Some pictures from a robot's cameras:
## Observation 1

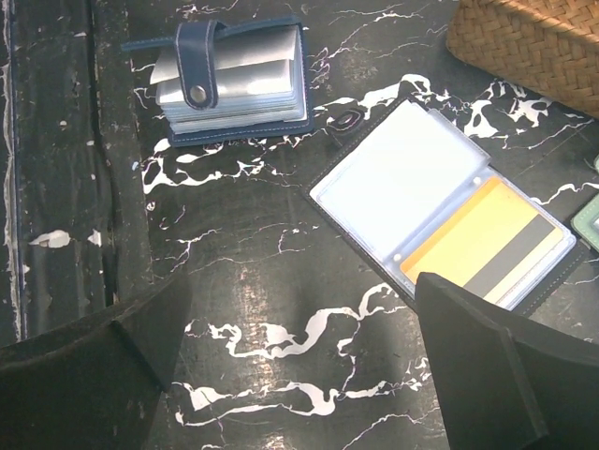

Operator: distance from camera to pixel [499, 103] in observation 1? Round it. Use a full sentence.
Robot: The distance between the lens and pixel [499, 103] in observation 1 is 0.28m.
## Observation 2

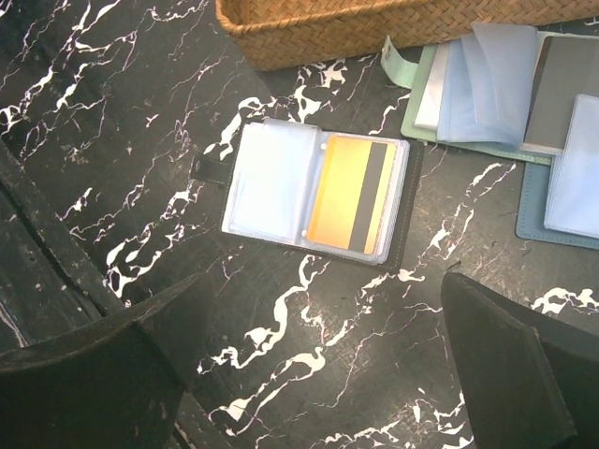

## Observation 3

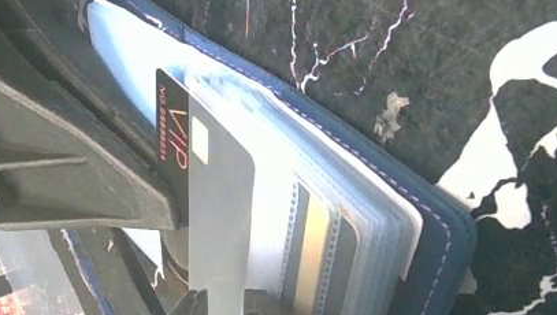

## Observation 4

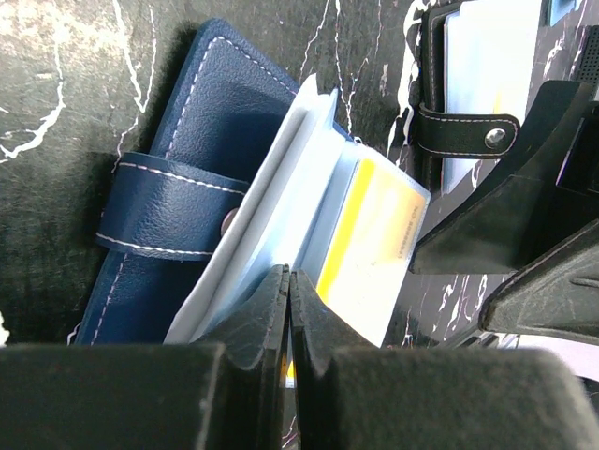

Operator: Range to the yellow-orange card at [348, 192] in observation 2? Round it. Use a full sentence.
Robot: The camera depth at the yellow-orange card at [348, 192] in observation 2 is 0.31m.
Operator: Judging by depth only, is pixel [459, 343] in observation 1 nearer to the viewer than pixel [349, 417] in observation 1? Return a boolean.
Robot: True
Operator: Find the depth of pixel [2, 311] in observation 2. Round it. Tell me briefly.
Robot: The camera depth at pixel [2, 311] in observation 2 is 0.41m.
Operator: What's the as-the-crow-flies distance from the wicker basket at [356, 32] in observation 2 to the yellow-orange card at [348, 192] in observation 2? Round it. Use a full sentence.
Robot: Between the wicker basket at [356, 32] in observation 2 and the yellow-orange card at [348, 192] in observation 2, the distance is 0.12m.
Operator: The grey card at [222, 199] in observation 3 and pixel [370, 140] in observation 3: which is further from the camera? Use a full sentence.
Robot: Of the grey card at [222, 199] in observation 3 and pixel [370, 140] in observation 3, the more remote from the camera is the grey card at [222, 199] in observation 3.
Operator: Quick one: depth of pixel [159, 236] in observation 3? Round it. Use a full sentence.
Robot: The z-distance from the camera to pixel [159, 236] in observation 3 is 0.24m.
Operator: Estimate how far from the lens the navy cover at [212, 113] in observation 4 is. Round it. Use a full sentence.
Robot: The camera's distance to the navy cover at [212, 113] in observation 4 comes out to 0.11m.
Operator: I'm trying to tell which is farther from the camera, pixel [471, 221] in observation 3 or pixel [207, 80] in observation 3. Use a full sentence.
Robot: Measured from the camera, the farther of pixel [471, 221] in observation 3 and pixel [207, 80] in observation 3 is pixel [207, 80] in observation 3.
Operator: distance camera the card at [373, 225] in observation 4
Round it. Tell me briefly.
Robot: The card at [373, 225] in observation 4 sits 0.16m from the camera.
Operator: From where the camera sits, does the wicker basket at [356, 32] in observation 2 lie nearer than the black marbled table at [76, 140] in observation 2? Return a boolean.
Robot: True
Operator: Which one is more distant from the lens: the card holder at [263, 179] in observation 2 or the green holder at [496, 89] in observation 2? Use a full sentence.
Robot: From the camera's viewpoint, the farther of the card holder at [263, 179] in observation 2 and the green holder at [496, 89] in observation 2 is the card holder.
